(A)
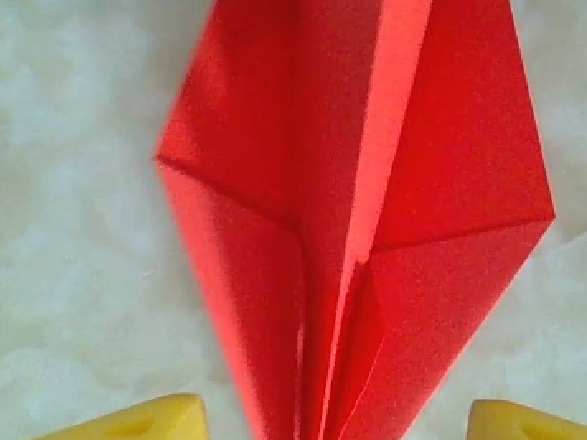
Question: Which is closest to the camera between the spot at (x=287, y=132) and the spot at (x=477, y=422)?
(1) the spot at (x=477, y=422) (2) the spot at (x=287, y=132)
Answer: 1

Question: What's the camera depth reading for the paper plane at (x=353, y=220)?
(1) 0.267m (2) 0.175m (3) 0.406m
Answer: 2

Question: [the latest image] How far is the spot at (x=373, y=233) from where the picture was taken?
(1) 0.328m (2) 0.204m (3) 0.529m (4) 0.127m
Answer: 2

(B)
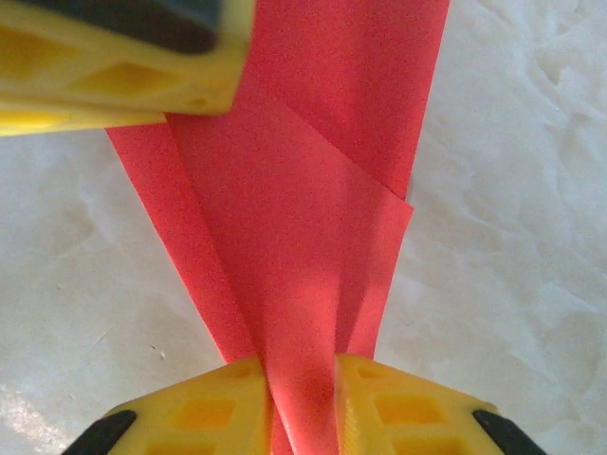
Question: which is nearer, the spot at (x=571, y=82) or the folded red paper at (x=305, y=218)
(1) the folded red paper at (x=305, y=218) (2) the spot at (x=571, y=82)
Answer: 1

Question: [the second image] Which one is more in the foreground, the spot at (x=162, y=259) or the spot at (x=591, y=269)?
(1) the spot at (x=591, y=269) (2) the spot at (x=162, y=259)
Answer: 2

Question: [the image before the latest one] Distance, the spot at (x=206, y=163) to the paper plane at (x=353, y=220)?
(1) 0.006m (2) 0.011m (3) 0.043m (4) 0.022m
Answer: 3

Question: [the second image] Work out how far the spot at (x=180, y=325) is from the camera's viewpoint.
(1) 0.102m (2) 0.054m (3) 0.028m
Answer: 1

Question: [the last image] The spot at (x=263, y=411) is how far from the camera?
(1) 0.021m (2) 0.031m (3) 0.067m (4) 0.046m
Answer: 3

